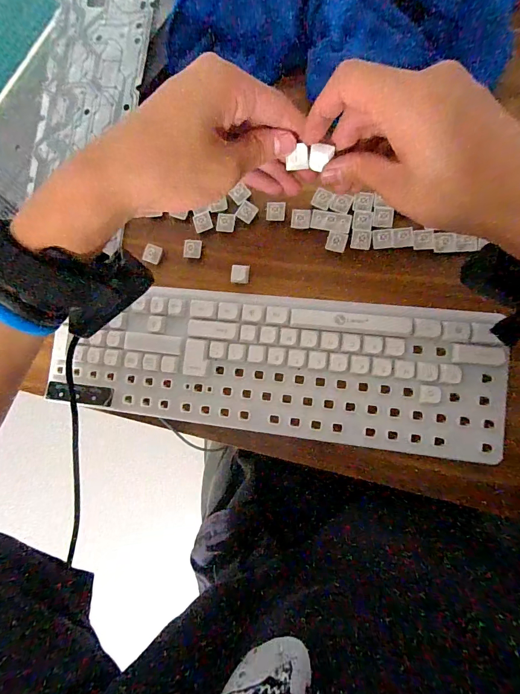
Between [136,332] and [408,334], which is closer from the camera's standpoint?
[408,334]

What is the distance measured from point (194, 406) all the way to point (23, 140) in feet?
1.126

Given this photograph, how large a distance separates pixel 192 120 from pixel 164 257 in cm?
17.2

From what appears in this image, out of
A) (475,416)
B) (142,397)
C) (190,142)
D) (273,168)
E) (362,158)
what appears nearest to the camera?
(190,142)

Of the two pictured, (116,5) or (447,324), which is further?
(116,5)

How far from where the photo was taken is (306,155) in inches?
9.65

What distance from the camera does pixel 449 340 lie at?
0.291m

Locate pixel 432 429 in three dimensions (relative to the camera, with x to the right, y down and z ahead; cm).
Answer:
(14.8, 7.1, 29.0)

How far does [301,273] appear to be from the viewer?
0.329 meters

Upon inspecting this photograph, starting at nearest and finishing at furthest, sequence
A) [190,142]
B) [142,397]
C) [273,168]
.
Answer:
1. [190,142]
2. [273,168]
3. [142,397]

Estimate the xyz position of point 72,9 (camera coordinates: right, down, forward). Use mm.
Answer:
(-198, -357, 357)

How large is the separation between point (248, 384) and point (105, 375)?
5.73 inches

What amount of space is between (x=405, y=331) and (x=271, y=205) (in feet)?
0.558

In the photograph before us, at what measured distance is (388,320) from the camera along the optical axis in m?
0.296

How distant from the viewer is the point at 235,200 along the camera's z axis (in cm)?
33.2

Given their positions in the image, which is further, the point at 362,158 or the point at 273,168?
the point at 273,168

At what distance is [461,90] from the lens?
17.3 centimetres

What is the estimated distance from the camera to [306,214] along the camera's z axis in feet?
1.043

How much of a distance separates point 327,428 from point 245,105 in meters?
0.250

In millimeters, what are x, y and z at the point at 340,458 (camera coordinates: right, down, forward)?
(79, 109, 331)

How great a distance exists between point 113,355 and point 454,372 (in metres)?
0.314

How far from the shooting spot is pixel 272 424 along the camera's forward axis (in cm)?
31.0

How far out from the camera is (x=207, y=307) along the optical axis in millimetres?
325
